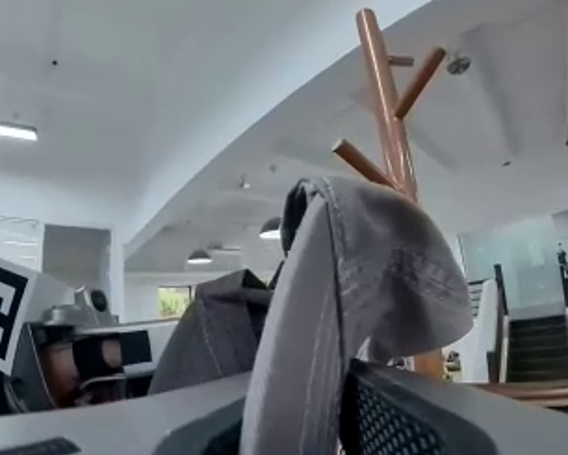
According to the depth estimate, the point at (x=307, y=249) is 8.5 cm from the camera.
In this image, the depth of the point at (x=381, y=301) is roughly 10.0 cm.
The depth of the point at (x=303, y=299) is 8.0 cm.
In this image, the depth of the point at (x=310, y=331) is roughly 7.9 cm.
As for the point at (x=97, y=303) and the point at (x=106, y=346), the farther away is the point at (x=97, y=303).
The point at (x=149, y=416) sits 6.6 cm from the camera.
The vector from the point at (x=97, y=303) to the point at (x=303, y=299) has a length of 21.1 cm.
